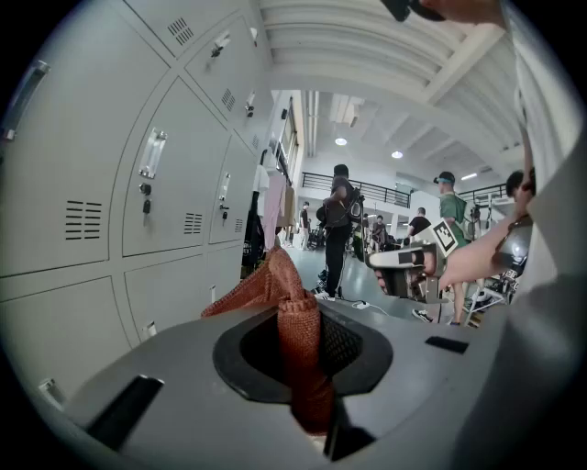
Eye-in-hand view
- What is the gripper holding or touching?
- It seems to be touching a reddish-brown textured cloth.
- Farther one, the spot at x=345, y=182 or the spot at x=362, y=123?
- The spot at x=362, y=123.
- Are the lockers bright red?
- No, they're grey.
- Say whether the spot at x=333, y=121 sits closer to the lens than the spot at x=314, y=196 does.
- Yes.
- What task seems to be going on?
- Handling a cloth by the lockers.
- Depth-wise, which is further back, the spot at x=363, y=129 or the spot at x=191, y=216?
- The spot at x=363, y=129.
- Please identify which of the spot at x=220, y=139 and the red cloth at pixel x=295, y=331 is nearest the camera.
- The red cloth at pixel x=295, y=331.
